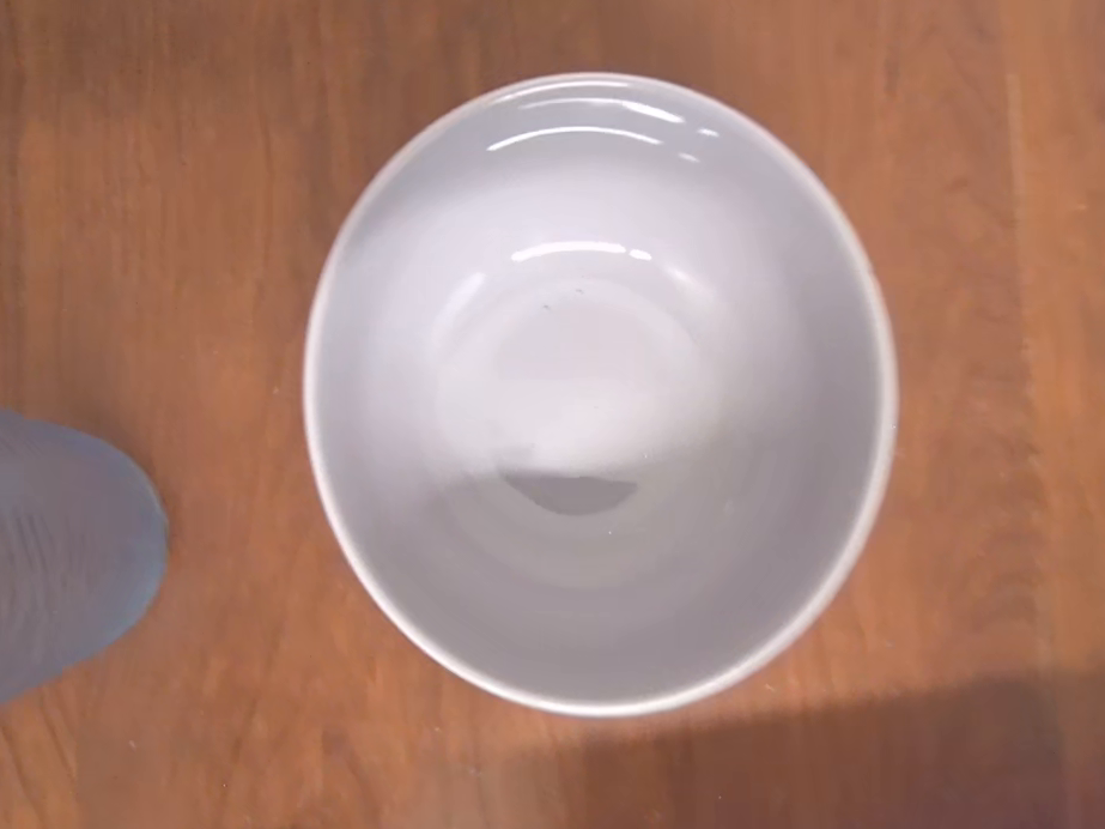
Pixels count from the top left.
Operator: Where in the image can you see a lilac bowl?
Robot: (600, 387)
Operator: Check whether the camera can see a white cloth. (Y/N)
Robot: N
